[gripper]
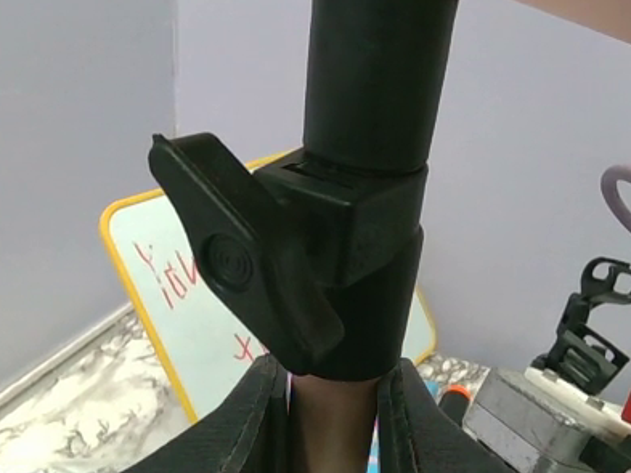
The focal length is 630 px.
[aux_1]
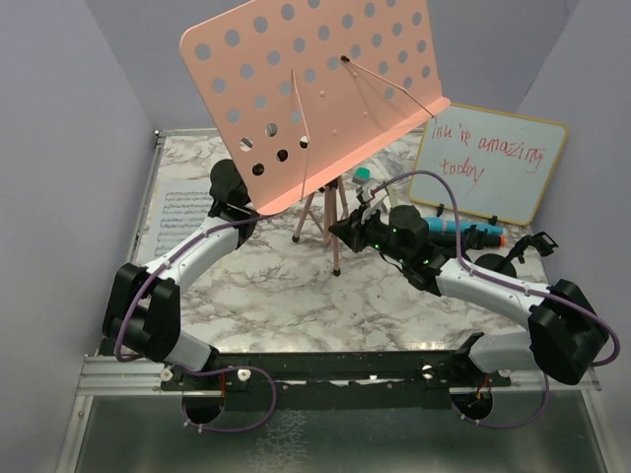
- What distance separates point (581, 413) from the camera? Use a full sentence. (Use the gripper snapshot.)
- The distance from the camera to point (581, 413) comes out to 7.4 inches.
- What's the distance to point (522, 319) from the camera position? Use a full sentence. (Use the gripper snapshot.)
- Relative to the camera, point (522, 319) sits at a depth of 30.0 inches.
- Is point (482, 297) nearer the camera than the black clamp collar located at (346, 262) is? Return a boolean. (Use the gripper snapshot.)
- False
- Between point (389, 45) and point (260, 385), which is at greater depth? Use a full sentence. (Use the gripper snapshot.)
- Between point (389, 45) and point (260, 385), the more distant from the lens is point (260, 385).
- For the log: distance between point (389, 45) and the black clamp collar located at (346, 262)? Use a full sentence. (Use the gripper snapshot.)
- The distance separating point (389, 45) and the black clamp collar located at (346, 262) is roughly 1.3 inches.
